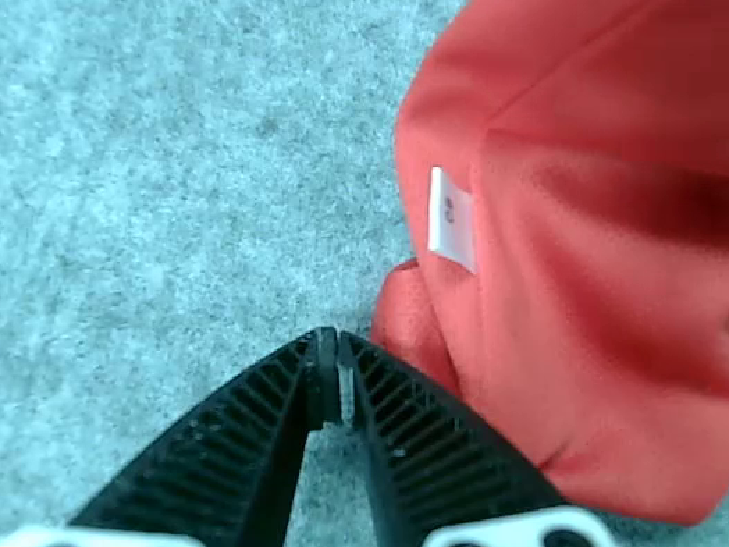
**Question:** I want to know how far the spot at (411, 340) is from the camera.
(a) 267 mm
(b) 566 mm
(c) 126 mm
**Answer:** (c)

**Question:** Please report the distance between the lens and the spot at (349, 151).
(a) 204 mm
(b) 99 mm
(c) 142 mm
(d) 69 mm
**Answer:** (c)

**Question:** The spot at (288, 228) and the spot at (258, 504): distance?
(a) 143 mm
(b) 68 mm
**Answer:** (b)

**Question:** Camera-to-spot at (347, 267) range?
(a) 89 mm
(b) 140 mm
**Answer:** (b)

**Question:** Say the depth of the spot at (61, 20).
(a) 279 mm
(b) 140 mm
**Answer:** (b)

